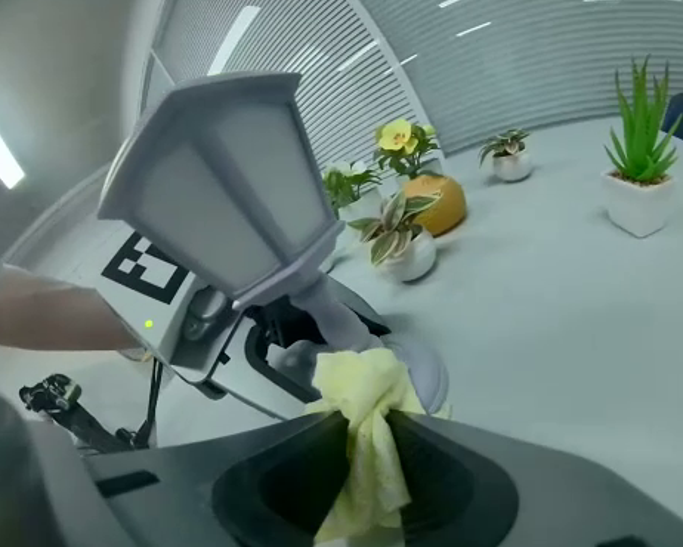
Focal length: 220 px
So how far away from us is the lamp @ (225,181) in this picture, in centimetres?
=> 5.3
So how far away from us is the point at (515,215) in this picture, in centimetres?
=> 21.2
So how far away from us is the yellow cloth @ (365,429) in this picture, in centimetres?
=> 8.9
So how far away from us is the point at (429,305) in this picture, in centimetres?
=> 18.4
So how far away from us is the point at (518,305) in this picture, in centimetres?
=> 13.0
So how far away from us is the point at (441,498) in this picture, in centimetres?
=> 5.2
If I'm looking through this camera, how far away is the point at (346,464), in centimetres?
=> 8.9
